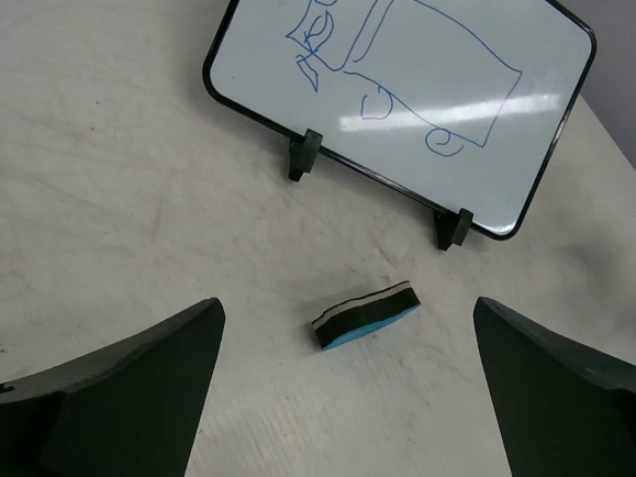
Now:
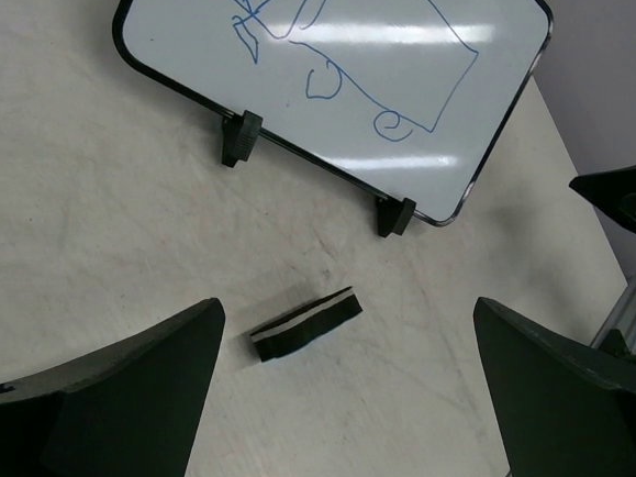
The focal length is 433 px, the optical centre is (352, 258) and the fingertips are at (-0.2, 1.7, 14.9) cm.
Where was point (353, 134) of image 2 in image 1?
[406, 150]
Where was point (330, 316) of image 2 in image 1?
[388, 305]
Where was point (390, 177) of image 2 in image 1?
[444, 189]
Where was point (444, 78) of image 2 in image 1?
[490, 97]
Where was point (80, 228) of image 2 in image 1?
[169, 223]
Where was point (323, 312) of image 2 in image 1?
[380, 301]
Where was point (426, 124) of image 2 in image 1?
[477, 140]
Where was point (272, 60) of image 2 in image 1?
[330, 89]
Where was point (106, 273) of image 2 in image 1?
[187, 260]
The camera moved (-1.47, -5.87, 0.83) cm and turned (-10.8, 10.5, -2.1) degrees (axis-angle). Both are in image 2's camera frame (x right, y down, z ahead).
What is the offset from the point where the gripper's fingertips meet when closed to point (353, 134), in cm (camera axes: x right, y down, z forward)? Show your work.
In image 1: (406, 150)
Lens distortion: small
Without the rotation = (406, 150) rotated by (10.8, -10.5, 2.1) degrees = (333, 60)
Parallax in y = 60 − 134 = -74 px
Pixels from centre = 60 − 258 = -198 px
Depth = (focal length × move down − pixels from centre × move ahead) / parallax = (433 × (-5.87) − (-198) × 0.83) / (-74) = (-2541.71 − (-164.34)) / (-74) = -2377.37 / (-74) = 32.1 cm
Right of the camera = (x − centre x) × depth / focal length = (353 − 352) × 32.1 / 433 = 0.1 cm
Down from the camera = (y − centre y) × depth / focal length = (134 − 258) × 32.1 / 433 = -9.2 cm
Offset = (right, down, depth) − fingertips = (0.1, -9.2, 32.1) − (-0.2, 1.7, 14.9) = (0.3, -10.9, 17.2) cm
If I closed now, would that point be between the fingertips? no
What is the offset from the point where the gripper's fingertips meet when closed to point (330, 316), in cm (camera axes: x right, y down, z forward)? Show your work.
In image 1: (388, 305)
Lens distortion: small
Without the rotation = (388, 305) rotated by (10.8, -10.5, 2.1) degrees = (308, 223)
Parallax in y = 223 − 316 = -93 px
Pixels from centre = 223 − 258 = -35 px
Depth = (focal length × move down − pixels from centre × move ahead) / parallax = (433 × (-5.87) − (-35) × 0.83) / (-93) = (-2541.71 − (-29.05)) / (-93) = -2512.66 / (-93) = 27.0 cm
Right of the camera = (x − centre x) × depth / focal length = (330 − 352) × 27.0 / 433 = -1.4 cm
Down from the camera = (y − centre y) × depth / focal length = (316 − 258) × 27.0 / 433 = 3.6 cm
Offset = (right, down, depth) − fingertips = (-1.4, 3.6, 27.0) − (-0.2, 1.7, 14.9) = (-1.2, 1.9, 12.1) cm
If I closed now, would that point be between the fingertips? no
